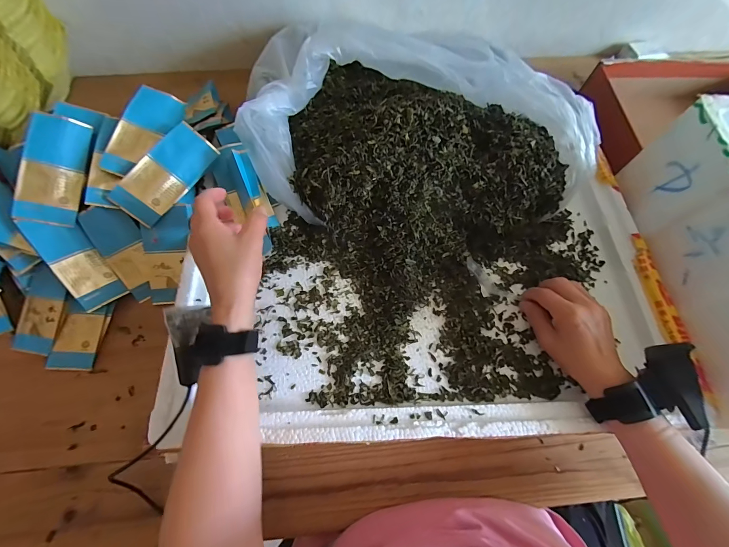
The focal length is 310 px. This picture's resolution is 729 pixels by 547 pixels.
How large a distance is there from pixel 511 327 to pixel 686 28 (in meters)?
0.71

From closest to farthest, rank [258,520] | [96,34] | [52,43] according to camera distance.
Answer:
[258,520] → [52,43] → [96,34]

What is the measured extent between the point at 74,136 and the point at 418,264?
45.8 centimetres

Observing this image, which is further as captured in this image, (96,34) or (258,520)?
(96,34)

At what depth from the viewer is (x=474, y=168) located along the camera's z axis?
38.5 cm

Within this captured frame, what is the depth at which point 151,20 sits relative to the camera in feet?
1.82

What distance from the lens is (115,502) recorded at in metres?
0.34

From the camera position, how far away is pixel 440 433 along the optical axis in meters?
0.33

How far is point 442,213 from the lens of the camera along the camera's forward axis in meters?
0.42

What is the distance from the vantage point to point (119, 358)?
391 millimetres

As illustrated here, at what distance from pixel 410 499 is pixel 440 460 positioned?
2.06 inches

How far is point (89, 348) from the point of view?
393mm

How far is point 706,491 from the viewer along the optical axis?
0.903ft

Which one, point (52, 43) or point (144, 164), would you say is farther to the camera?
point (52, 43)

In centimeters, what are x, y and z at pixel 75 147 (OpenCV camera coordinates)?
(-35.7, -15.5, 38.7)

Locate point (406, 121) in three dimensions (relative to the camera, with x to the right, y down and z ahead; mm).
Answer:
(51, -182, 378)

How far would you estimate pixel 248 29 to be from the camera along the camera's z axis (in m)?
0.56

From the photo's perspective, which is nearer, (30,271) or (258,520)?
(258,520)

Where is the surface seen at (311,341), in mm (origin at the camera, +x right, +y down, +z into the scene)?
(-64, 84, 385)

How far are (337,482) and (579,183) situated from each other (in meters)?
0.47

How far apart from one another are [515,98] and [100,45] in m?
0.71

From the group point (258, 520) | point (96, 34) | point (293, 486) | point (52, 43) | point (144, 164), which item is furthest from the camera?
point (96, 34)

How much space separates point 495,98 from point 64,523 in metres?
0.70
